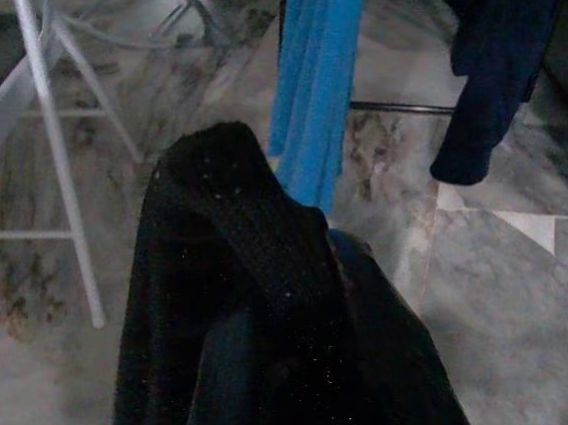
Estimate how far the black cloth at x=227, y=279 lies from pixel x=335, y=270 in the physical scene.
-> 1.9 cm.
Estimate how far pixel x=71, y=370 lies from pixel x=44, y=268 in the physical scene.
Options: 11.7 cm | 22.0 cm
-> 22.0 cm
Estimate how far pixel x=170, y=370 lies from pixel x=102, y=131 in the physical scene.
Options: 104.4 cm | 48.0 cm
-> 104.4 cm
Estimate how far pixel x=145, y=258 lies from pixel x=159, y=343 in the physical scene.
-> 1.6 cm.
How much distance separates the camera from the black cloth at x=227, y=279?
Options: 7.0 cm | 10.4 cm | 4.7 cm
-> 7.0 cm
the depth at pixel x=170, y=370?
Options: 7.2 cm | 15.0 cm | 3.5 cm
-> 7.2 cm
